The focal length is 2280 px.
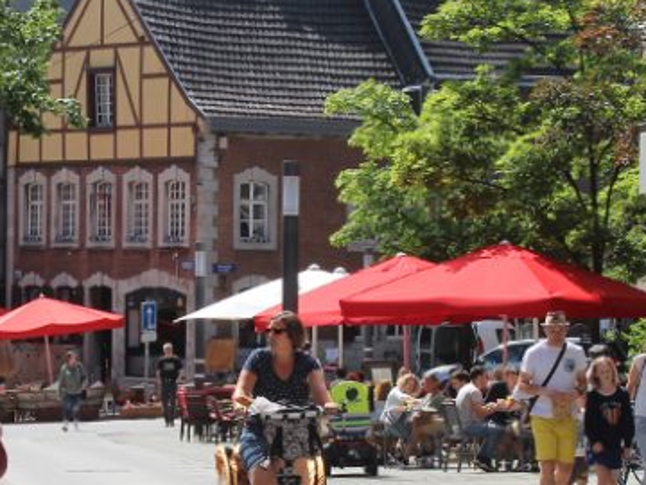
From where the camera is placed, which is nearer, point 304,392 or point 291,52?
point 304,392

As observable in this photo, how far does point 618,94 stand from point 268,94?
87.6 ft

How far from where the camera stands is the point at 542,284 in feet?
84.7

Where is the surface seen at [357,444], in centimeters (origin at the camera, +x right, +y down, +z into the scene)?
(41, 238, 2698)

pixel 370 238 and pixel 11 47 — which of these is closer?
pixel 11 47

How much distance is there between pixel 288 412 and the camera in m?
13.4

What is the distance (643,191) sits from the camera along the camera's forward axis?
23.6m

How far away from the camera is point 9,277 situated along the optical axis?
65313 mm

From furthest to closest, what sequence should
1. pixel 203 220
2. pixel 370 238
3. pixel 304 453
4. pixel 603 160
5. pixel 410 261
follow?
pixel 203 220, pixel 370 238, pixel 603 160, pixel 410 261, pixel 304 453

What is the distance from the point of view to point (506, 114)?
35.2m

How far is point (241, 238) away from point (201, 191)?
1714 mm

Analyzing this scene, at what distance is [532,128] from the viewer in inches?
1385

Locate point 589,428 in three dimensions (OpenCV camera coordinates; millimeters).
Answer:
(2256, 1578, 19517)

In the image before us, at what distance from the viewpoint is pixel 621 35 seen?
3465cm

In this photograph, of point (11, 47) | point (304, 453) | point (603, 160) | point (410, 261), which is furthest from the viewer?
point (603, 160)

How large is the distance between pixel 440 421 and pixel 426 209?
1053 cm

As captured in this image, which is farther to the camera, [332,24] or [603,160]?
[332,24]

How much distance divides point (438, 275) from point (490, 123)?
8.39 metres

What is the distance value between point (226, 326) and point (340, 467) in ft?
101

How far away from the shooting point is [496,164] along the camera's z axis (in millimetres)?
35056

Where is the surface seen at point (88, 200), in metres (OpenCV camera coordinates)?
(-6.44, -1.17, 62.70)

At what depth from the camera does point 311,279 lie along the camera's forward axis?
121 feet

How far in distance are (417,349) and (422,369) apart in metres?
0.88
